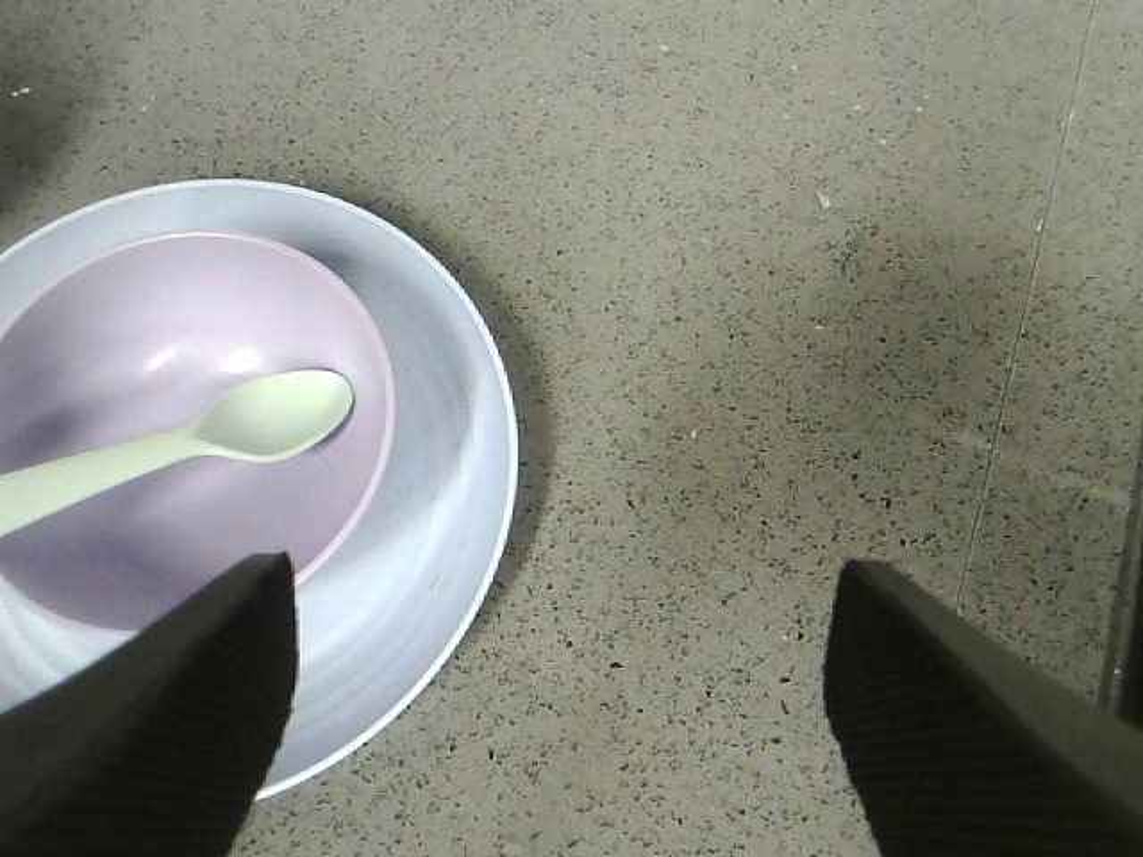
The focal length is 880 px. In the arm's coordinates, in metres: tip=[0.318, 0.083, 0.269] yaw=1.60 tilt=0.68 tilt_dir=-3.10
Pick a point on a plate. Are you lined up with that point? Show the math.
Plate: pixel (445, 449)
Where the gripper would land, going straight down: (562, 660)
Error right in the image ≈ -0.045 m
Error up in the image ≈ 0.075 m
Image right, in the arm's axes = (cos(yaw), sin(yaw)) = (cos(1.60), sin(1.60)) = (-0.029, 1.000)
Image up, in the arm's axes = (-sin(yaw), cos(yaw)) = (-1.000, -0.029)
Move = error right × image right + error up × image up = -0.045 × (-0.029, 1.000) + 0.075 × (-1.000, -0.029) = (-0.074, -0.047) m
Goal = tip + move = (0.318, 0.083) + (-0.074, -0.047) = (0.244, 0.036) m
Length of the move = √((-0.074)² + (-0.047)²) = 0.088 m
Lined up (within 0.02 m)? 0.088 ≥ 0.02, so no
